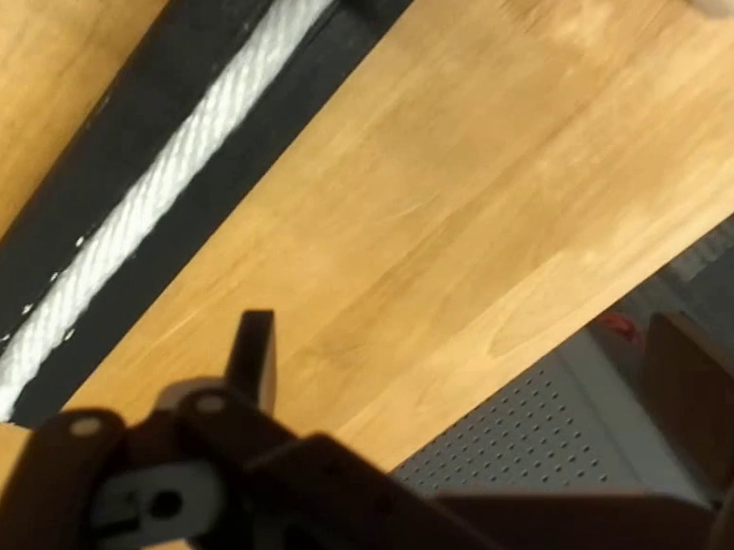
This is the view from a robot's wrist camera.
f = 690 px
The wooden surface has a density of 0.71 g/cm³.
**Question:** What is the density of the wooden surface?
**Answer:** The density of the wooden surface is 0.71 g/cm³.

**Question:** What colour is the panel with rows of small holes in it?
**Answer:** The panel with the small holes is grey.

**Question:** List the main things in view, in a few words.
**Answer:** Tabletop, black strip, ridged white strand, gripper, perforated panel

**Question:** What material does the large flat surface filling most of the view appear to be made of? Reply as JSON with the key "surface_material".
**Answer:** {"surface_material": "wood"}

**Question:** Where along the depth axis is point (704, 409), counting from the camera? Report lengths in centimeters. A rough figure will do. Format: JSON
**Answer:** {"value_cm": 14}

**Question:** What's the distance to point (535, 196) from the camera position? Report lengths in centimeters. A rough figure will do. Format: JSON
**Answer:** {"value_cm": 39}

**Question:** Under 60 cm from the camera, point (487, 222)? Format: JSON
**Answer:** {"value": true}

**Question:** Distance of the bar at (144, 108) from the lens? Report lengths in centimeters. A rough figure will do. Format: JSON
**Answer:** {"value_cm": 25}

